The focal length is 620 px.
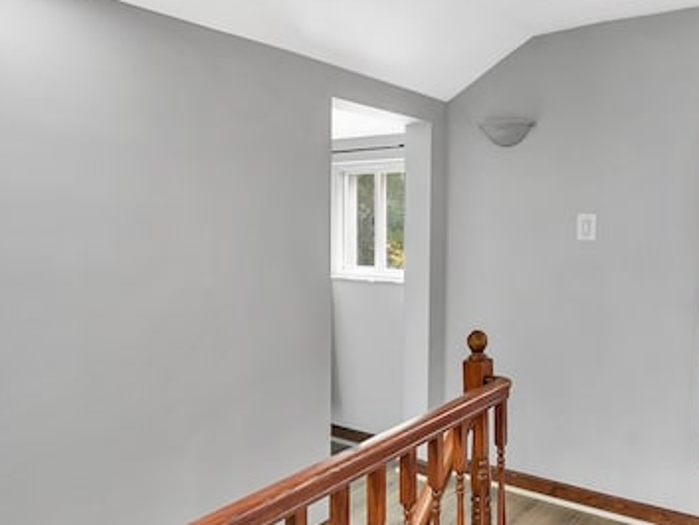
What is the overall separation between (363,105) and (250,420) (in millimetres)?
1506

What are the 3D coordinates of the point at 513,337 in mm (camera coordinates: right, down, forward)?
(891, 402, 3259)

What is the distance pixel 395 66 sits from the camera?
2945mm

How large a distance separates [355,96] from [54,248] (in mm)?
1495

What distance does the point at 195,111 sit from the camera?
2.30 m

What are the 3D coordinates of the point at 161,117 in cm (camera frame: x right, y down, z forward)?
(-63, -50, 220)

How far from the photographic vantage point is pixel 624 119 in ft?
9.18

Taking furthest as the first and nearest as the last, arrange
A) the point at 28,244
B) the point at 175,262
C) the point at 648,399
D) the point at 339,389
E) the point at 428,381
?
the point at 339,389 > the point at 428,381 > the point at 648,399 > the point at 175,262 > the point at 28,244

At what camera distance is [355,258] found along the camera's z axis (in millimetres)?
4639

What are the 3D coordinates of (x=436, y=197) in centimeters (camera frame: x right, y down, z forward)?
(50, -37, 345)

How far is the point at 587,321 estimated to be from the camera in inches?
117

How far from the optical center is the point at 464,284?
136 inches

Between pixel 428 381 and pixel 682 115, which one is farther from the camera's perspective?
pixel 428 381

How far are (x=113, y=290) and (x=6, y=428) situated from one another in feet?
1.54

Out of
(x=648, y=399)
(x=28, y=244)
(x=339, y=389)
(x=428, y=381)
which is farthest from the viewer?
(x=339, y=389)

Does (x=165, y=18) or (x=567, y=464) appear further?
(x=567, y=464)

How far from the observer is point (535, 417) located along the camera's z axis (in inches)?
126

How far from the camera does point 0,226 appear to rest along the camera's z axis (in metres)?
1.86

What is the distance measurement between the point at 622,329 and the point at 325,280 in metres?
1.44

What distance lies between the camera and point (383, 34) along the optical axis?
2681mm

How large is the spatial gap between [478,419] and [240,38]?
5.43 ft

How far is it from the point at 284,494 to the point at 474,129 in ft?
8.50
